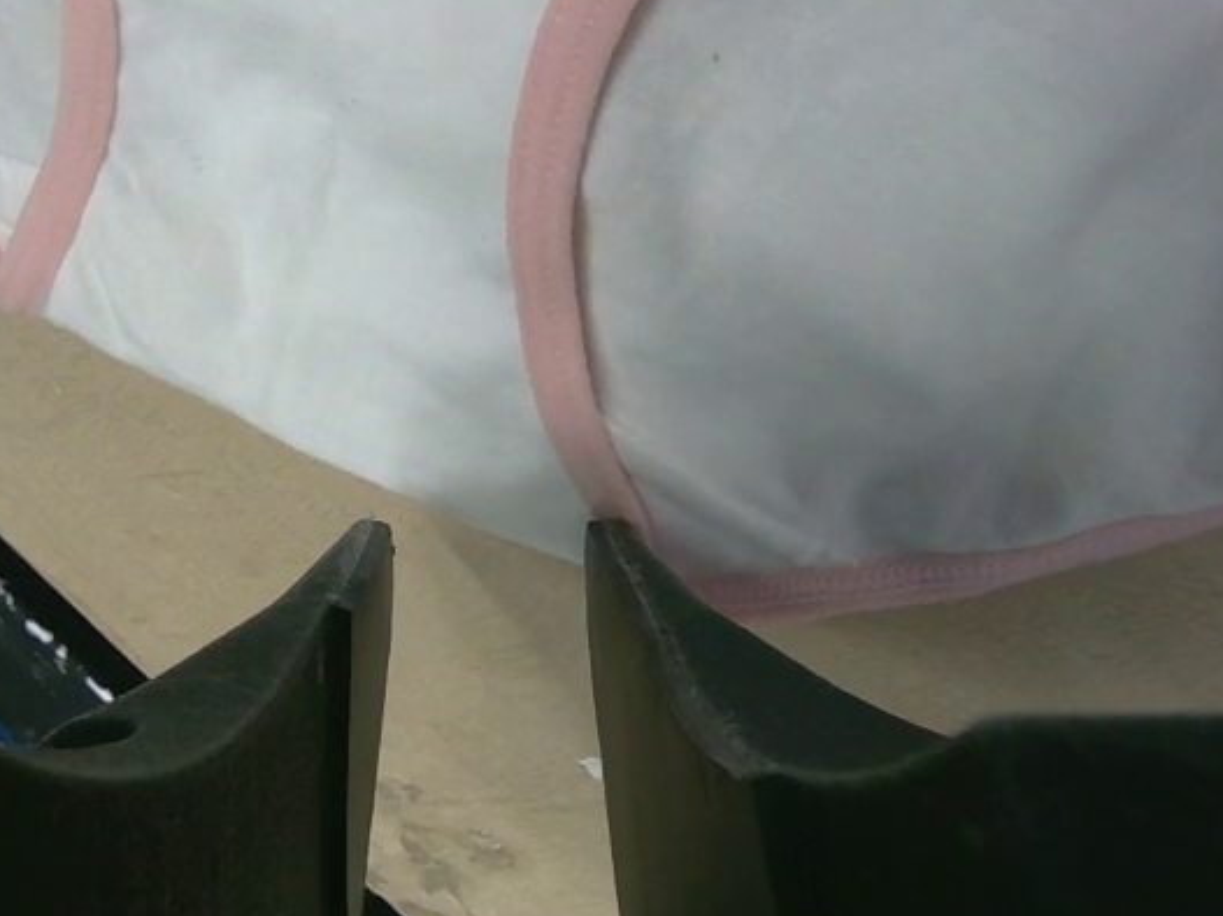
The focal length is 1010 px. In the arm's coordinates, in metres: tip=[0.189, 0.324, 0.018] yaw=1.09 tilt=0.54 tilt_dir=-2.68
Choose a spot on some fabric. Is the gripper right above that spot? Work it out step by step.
Fabric: at (826, 215)
Spot straight below the gripper: (514, 505)
Error right in the image ≈ 0.039 m
Error up in the image ≈ 0.055 m
Image right, in the arm's axes = (cos(yaw), sin(yaw)) = (cos(1.09), sin(1.09)) = (0.462, 0.887)
Image up, in the arm's axes = (-sin(yaw), cos(yaw)) = (-0.887, 0.462)
Move = error right · image right + error up · image up = 0.039 · (0.462, 0.887) + 0.055 · (-0.887, 0.462) = (-0.031, 0.060) m
Target = tip + move = (0.189, 0.324) + (-0.031, 0.060) = (0.158, 0.384) m
Distance to move = √((-0.031)² + 0.060²) = 0.068 m
Lined up (within 0.02 m)? 0.068 ≥ 0.02, so no
